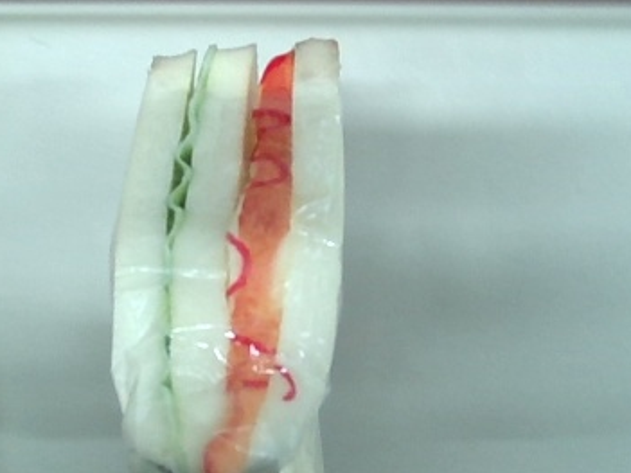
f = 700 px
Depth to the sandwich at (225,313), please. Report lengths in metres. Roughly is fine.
0.12 metres
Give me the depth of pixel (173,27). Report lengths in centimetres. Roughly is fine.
26 centimetres
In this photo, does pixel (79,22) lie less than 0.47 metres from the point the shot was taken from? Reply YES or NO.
YES
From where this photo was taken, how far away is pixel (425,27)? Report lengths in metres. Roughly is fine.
0.27 metres
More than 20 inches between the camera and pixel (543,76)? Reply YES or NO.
NO
